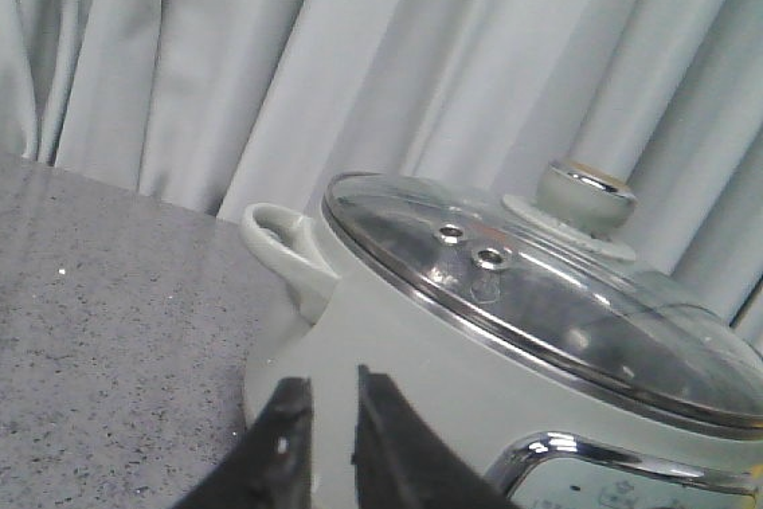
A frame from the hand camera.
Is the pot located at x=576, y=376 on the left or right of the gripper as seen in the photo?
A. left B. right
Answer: B
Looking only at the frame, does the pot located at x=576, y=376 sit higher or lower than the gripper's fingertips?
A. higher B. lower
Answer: A
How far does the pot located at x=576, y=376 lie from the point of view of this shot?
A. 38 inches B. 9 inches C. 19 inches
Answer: B
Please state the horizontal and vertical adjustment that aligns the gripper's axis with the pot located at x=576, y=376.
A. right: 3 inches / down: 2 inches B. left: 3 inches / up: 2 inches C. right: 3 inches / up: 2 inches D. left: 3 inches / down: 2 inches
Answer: A
